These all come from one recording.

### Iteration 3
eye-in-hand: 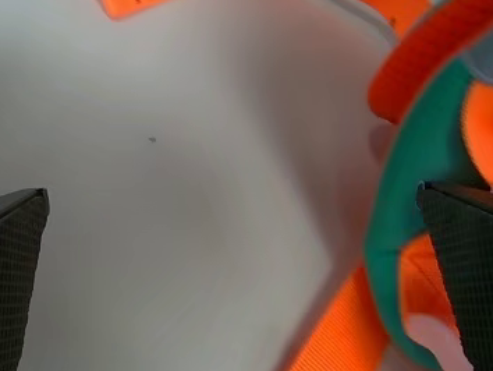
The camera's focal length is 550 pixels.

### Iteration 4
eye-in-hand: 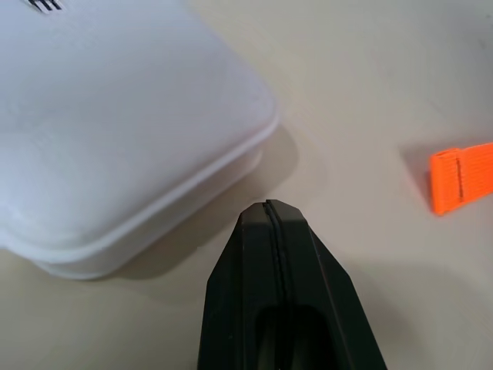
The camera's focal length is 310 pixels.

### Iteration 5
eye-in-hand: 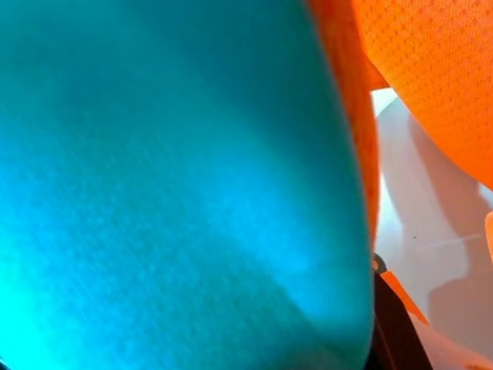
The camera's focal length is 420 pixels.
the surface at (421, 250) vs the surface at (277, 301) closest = surface at (277, 301)
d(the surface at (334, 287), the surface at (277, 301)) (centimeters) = 0.9
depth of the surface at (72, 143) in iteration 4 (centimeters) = 7.8
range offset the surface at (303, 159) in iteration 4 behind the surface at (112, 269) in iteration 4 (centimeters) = 3.5
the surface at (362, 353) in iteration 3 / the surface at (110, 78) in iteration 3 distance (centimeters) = 11.9
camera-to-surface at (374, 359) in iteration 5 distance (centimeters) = 6.6
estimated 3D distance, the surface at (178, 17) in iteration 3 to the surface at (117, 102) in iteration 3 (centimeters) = 5.4
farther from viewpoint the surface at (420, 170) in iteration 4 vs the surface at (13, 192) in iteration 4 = surface at (420, 170) in iteration 4
